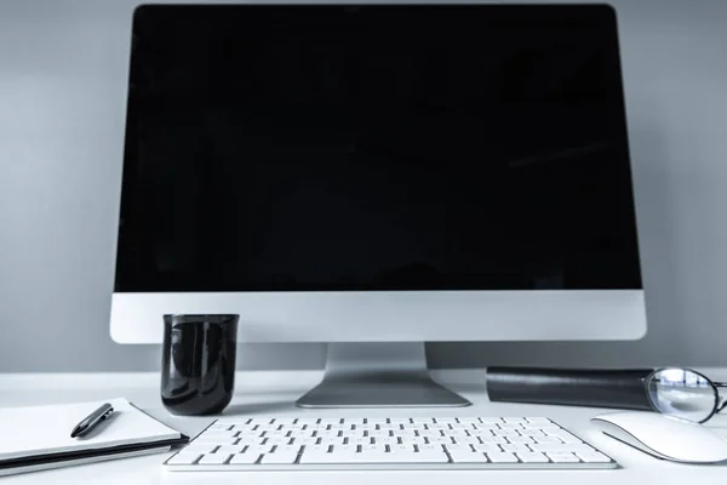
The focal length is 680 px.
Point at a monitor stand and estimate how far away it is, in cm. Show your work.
Pixel: (378, 378)
Edge pixels: (298, 399), (469, 401)
Apparent size = √((469 − 298)² + (401 − 399)²) = 171 px
Actual size ≈ 17.4 cm
Distance = focal length × actual size ÷ apparent size = 680 × 17.4 ÷ 171 = 69.2 cm
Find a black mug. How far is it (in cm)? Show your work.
Pixel: (198, 363)
Edge pixels: (192, 415), (204, 315)
Apparent size = √((204 − 192)² + (415 − 315)²) = 101 px
Actual size ≈ 8.2 cm
Distance = focal length × actual size ÷ apparent size = 680 × 8.2 ÷ 101 = 55.2 cm
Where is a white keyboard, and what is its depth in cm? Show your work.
Pixel: (387, 446)
Edge pixels: (165, 464), (608, 457)
Apparent size = √((608 − 165)² + (464 − 457)²) = 443 px
Actual size ≈ 28.4 cm
Distance = focal length × actual size ÷ apparent size = 680 × 28.4 ÷ 443 = 43.6 cm
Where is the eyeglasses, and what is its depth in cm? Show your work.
Pixel: (685, 394)
Edge pixels: (644, 381), (726, 405)
Apparent size = √((726 − 644)² + (405 − 381)²) = 85 px
Actual size ≈ 6.9 cm
Distance = focal length × actual size ÷ apparent size = 680 × 6.9 ÷ 85 = 55.2 cm
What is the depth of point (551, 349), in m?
0.82
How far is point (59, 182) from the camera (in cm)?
84.4
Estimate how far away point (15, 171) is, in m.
0.84
